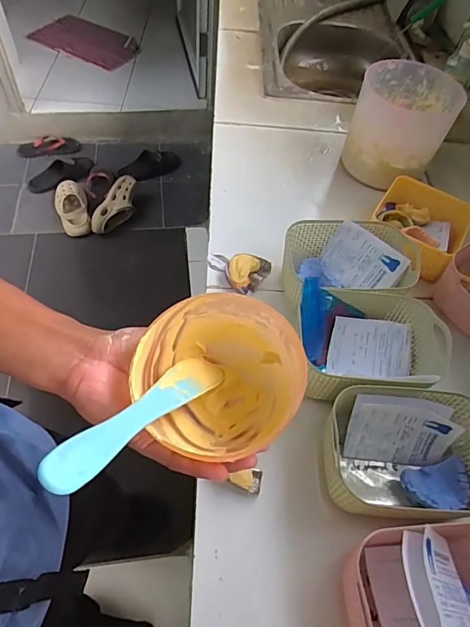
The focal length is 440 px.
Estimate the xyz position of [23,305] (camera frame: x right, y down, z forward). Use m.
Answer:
(-0.161, -0.006, 0.331)

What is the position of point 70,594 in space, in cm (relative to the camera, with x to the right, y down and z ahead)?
(-39.0, 66.4, 105.3)

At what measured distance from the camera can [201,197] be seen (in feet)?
6.384

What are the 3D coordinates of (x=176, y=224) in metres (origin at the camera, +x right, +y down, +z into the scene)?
(-0.252, -0.388, 1.881)

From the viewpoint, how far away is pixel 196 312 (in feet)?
1.121

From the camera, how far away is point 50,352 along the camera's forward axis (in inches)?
12.42

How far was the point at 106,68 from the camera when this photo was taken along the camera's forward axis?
233.7 cm

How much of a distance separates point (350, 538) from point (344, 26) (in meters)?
1.258

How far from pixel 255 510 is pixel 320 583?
88 mm

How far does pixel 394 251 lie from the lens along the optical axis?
1.907 feet

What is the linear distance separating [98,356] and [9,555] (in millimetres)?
185

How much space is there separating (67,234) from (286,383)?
164.2cm

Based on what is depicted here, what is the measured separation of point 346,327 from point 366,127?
37.1 cm

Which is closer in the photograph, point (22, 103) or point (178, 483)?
point (178, 483)

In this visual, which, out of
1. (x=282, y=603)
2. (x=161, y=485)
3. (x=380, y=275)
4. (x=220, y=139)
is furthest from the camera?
(x=161, y=485)

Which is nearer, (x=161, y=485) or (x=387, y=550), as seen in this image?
(x=387, y=550)

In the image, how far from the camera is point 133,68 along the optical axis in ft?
7.676

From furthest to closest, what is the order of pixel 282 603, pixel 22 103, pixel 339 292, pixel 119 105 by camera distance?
pixel 119 105
pixel 22 103
pixel 339 292
pixel 282 603

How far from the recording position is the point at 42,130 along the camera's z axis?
205.4cm

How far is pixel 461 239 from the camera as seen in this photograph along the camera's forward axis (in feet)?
2.276

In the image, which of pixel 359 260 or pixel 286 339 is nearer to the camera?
pixel 286 339

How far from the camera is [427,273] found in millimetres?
644

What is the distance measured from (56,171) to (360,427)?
1.870 m
